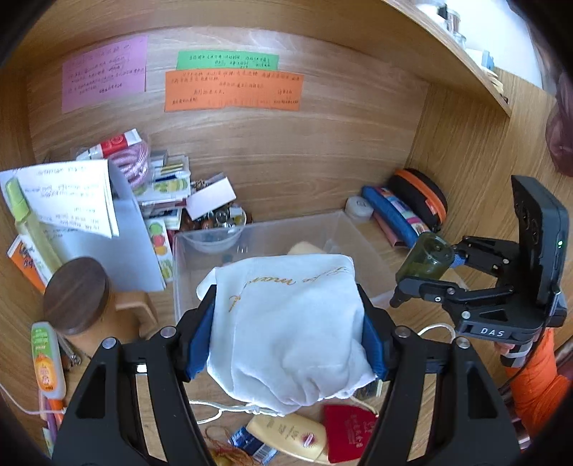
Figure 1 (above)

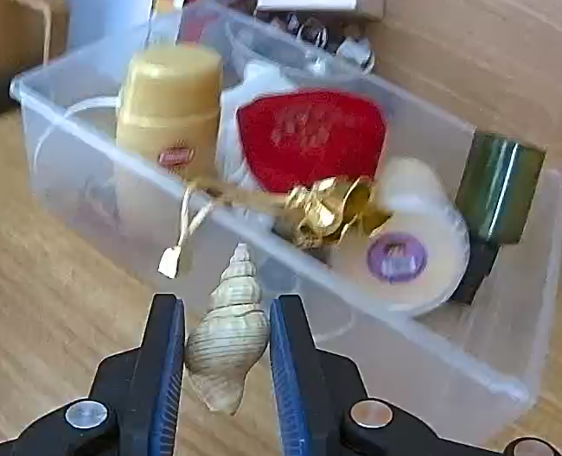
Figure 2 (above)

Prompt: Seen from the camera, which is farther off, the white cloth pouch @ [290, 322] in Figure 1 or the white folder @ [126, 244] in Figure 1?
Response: the white folder

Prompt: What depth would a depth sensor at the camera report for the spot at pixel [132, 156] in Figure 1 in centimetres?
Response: 20.1 centimetres

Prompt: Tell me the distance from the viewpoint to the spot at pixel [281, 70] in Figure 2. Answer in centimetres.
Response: 32.7 centimetres

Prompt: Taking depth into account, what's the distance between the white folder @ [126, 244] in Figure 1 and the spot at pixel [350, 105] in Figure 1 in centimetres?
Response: 41.7 centimetres

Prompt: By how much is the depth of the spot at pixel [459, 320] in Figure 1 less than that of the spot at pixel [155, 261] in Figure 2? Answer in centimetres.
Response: 12.3 centimetres

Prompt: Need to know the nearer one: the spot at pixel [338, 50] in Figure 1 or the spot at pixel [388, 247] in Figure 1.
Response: the spot at pixel [338, 50] in Figure 1

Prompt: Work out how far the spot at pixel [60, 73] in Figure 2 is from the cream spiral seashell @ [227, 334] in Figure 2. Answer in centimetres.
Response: 18.6 centimetres

